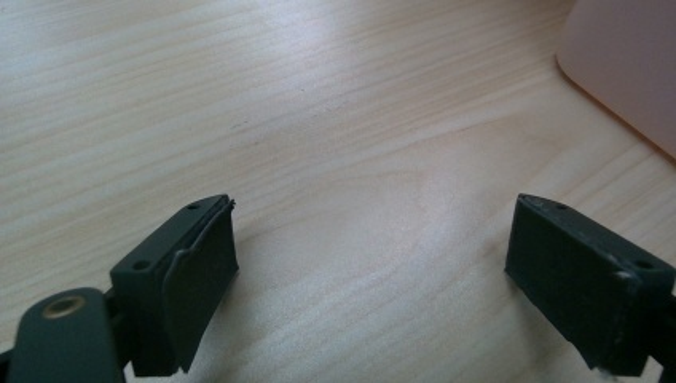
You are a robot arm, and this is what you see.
Q1. What's the distance to the spot at [152, 69] from the camera position (centimeters)?
A1. ~14.1 centimetres.

Q2. I want the depth gap: how far behind the spot at [448, 350] is the spot at [354, 83] (centimeters)?
A2. ~4.7 centimetres.

Q3. Does the spot at [18, 240] lie beyond 6 centimetres of the camera?
A3. Yes.

Q4. What's the depth to the spot at [413, 246] (centimeters)?
A4. ~10.6 centimetres.

Q5. Using depth, how far is the spot at [400, 323] from the spot at [155, 153] (centimeters)?
A5. ~9.9 centimetres.

Q6. quick q: the spot at [155, 153] farther from cam than the spot at [400, 323]?
A6. Yes.

Q7. Tell me the distance between the spot at [152, 69] and the spot at [354, 83]. Answer in centimeters.
A7. ~8.3 centimetres.

